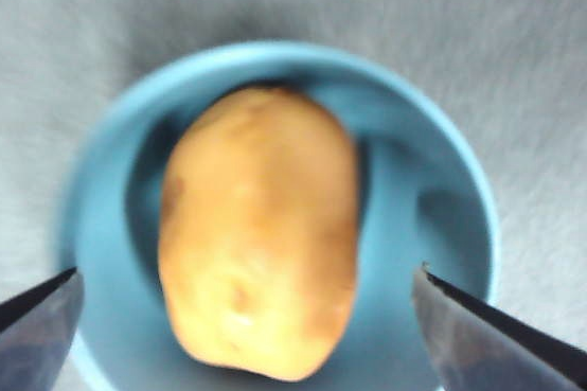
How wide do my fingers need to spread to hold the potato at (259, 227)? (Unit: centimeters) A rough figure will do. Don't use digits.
six centimetres

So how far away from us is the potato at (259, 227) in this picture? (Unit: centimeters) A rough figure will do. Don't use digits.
fourteen centimetres

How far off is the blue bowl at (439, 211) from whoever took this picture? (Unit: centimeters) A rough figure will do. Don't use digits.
fifteen centimetres

